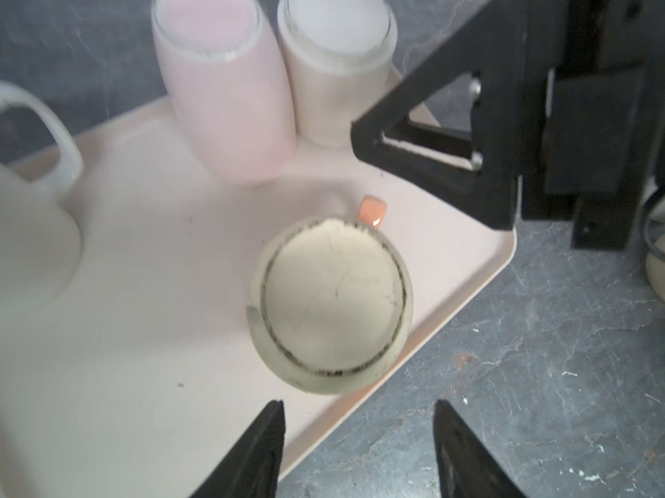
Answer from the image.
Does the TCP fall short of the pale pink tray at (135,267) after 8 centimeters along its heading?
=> Yes
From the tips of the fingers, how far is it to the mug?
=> Roughly 4.6 centimeters
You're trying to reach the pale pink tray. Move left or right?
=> Left
